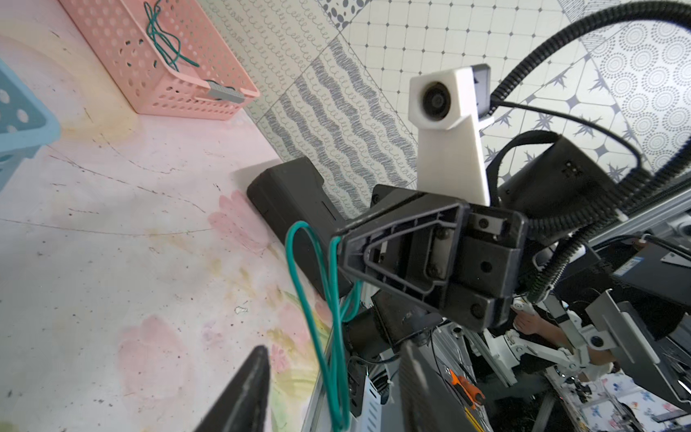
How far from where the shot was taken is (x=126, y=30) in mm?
313

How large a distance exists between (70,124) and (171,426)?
0.946ft

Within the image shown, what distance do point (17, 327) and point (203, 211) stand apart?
199mm

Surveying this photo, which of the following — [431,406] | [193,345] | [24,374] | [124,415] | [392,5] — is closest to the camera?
[431,406]

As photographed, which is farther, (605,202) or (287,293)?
(287,293)

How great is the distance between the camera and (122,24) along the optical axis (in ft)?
1.025

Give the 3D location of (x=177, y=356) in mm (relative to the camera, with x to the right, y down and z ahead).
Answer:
(-150, 117, 243)

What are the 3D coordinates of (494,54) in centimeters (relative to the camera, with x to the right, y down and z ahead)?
(30.1, -30.8, 55.9)

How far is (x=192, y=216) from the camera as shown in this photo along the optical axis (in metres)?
0.338

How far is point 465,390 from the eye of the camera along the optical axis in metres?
0.728

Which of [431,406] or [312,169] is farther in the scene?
[312,169]

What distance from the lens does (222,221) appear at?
37.4 centimetres

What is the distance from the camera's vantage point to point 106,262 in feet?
0.769

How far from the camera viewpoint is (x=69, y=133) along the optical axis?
0.862 ft

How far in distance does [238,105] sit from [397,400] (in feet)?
1.838

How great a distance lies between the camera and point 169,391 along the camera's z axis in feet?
0.742

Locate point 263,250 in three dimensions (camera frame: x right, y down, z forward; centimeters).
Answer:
(-12.5, 4.8, 41.3)

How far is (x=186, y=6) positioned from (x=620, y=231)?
971mm

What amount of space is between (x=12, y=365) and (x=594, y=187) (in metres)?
0.388

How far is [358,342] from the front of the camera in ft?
1.398

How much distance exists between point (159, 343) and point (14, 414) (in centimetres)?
8.6

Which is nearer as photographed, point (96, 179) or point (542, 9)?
point (96, 179)

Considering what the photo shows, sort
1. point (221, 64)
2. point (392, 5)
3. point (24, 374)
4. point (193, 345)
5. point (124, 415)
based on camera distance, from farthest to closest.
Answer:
point (392, 5) > point (221, 64) > point (193, 345) > point (124, 415) > point (24, 374)
